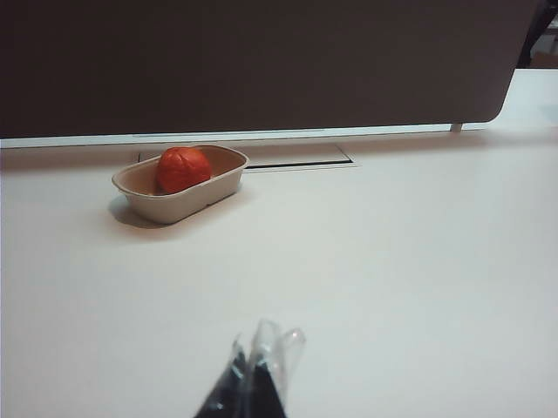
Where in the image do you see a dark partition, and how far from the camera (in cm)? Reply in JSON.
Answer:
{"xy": [261, 61], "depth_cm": 70.0}

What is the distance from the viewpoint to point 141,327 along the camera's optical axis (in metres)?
0.36

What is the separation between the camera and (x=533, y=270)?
0.47m

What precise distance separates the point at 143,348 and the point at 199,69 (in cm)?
49.6

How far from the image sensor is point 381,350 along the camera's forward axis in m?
0.35

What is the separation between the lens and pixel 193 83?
69.1 centimetres

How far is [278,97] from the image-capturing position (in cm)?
74.4

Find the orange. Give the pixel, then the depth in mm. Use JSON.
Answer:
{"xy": [183, 168], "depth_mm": 524}

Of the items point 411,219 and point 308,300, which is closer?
point 308,300

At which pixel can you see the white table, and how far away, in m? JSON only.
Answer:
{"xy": [392, 262], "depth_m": 0.466}

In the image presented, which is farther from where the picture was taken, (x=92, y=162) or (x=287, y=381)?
(x=92, y=162)

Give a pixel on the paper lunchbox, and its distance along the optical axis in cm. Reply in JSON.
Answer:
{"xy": [193, 199], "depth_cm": 51.5}

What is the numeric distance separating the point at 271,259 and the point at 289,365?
144 mm

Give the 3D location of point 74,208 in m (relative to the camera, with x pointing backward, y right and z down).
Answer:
(-0.531, -0.283, -0.002)

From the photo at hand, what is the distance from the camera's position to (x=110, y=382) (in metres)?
0.31

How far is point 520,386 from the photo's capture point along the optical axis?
1.078 ft

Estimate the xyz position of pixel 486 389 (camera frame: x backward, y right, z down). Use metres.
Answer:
(-0.324, 0.163, 0.147)

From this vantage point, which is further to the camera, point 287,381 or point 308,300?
point 308,300

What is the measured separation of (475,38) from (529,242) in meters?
0.46

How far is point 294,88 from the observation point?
74.2 centimetres

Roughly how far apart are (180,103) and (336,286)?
46.2 cm
